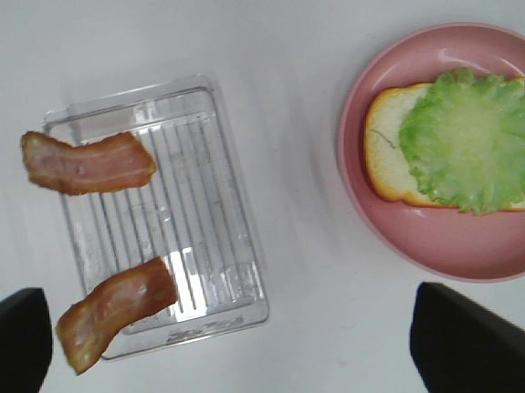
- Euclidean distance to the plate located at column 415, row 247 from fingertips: 295 mm
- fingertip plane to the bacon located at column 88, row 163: 267 mm
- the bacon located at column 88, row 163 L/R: Left
